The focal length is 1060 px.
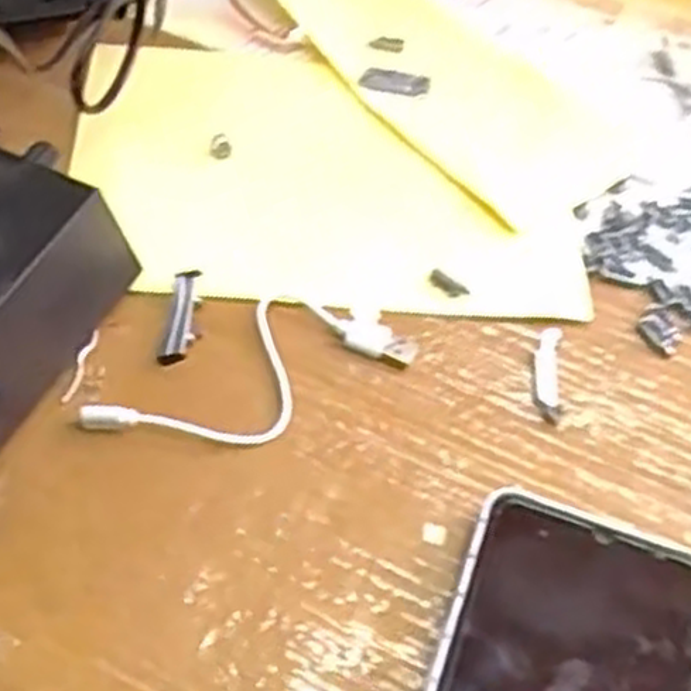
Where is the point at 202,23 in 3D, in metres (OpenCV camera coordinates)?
(-0.072, -0.162, 0.529)

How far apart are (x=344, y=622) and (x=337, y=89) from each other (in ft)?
0.887

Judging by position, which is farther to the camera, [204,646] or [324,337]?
[324,337]

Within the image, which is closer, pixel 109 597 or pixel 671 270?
pixel 109 597

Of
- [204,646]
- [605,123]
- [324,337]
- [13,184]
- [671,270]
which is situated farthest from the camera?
[605,123]

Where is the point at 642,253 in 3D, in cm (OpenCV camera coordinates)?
(12.5, -3.9, 45.5)

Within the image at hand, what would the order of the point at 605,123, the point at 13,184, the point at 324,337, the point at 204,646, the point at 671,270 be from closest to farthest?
the point at 204,646 → the point at 13,184 → the point at 324,337 → the point at 671,270 → the point at 605,123

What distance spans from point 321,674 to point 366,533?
0.167 feet

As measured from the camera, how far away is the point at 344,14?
545 mm

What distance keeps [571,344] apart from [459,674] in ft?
0.506

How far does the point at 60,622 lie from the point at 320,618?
0.263 feet

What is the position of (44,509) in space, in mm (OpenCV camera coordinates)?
(-99, 54, 344)

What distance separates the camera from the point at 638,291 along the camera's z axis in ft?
1.451

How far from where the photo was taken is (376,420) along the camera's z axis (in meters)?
0.385

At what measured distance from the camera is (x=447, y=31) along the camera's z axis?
21.53 inches

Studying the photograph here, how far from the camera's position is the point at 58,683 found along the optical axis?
1.004 feet

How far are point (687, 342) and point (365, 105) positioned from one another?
184 mm

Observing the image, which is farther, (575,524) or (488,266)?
(488,266)

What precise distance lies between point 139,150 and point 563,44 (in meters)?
0.237

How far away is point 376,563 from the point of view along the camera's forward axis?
1.138 ft

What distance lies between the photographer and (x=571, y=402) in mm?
401

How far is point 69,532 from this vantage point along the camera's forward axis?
34.0 centimetres

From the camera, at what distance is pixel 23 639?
314 millimetres
